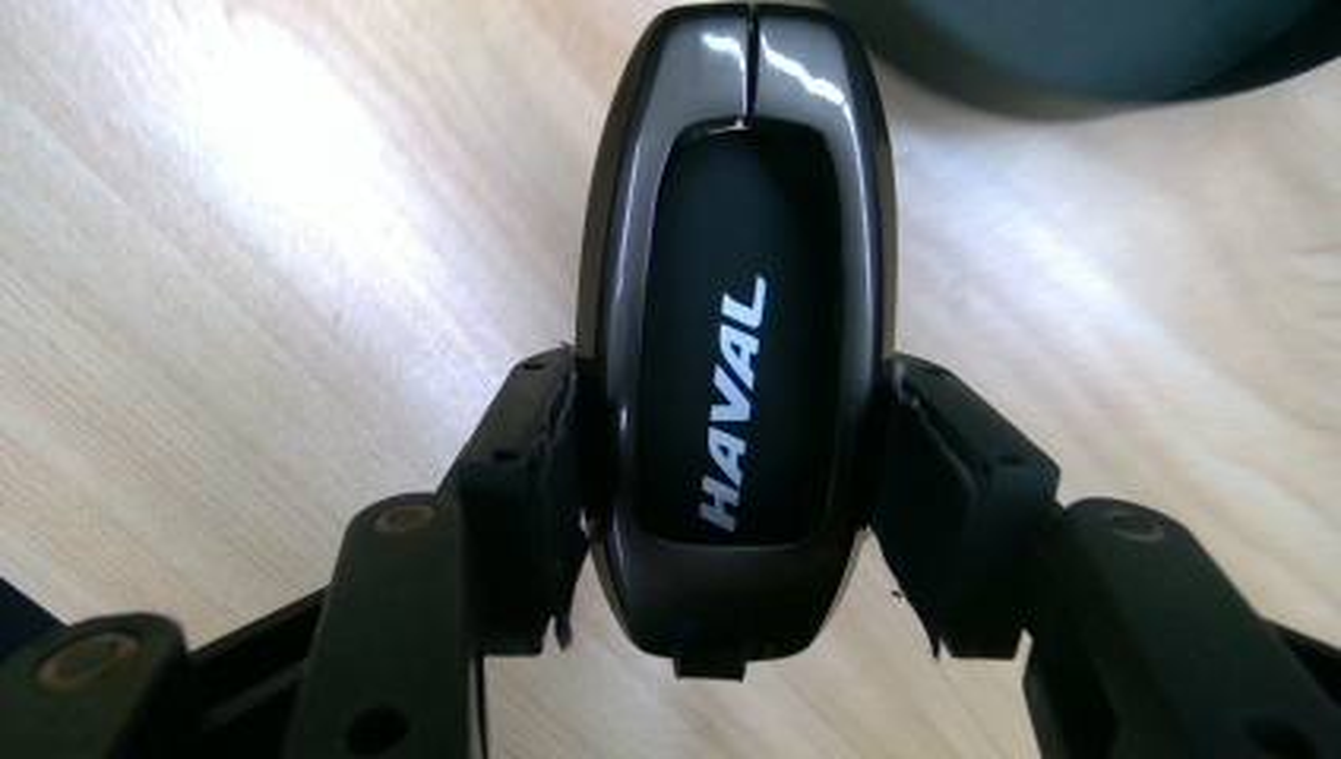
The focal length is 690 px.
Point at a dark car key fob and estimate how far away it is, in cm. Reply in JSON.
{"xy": [738, 245], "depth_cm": 7.8}
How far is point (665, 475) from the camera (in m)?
0.080
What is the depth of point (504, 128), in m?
0.147
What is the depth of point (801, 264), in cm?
7.8
